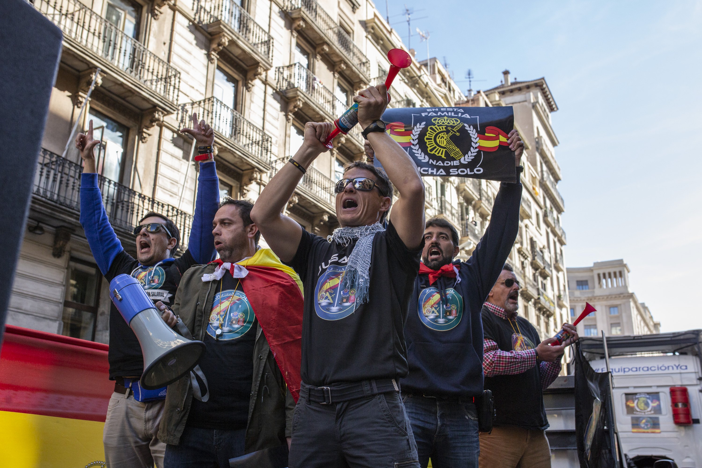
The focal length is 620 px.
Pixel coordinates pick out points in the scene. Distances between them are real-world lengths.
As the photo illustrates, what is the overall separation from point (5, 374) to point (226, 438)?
1348 mm

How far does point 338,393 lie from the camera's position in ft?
7.52

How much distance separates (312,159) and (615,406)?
396 inches

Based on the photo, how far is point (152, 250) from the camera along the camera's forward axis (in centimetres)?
413

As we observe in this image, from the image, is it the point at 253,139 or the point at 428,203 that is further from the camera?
the point at 428,203

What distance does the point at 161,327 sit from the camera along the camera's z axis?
2.58m

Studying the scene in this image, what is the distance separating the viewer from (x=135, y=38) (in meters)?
15.4

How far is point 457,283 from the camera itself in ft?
12.0

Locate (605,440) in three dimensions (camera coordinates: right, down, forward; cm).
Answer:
(206, 167, 500)

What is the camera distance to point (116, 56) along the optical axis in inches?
568

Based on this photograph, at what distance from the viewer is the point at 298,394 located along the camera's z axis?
121 inches

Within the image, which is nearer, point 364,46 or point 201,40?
point 201,40

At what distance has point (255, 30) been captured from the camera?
1922cm

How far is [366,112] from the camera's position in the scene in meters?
2.53

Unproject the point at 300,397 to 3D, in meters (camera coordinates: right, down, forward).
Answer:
(-0.20, 0.65, 2.45)

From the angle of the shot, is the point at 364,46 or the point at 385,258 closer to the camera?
the point at 385,258

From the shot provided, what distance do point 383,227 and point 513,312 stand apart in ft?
6.80

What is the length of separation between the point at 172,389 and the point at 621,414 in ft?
32.4

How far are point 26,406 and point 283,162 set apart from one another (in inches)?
637

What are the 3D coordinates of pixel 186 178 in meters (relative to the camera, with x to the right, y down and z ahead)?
(-4.27, -1.44, 16.09)

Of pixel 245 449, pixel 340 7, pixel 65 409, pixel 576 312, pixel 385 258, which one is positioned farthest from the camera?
pixel 576 312

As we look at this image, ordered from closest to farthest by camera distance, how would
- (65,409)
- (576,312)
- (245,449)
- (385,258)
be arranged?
(385,258)
(245,449)
(65,409)
(576,312)

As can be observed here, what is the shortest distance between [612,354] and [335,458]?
10.4 metres
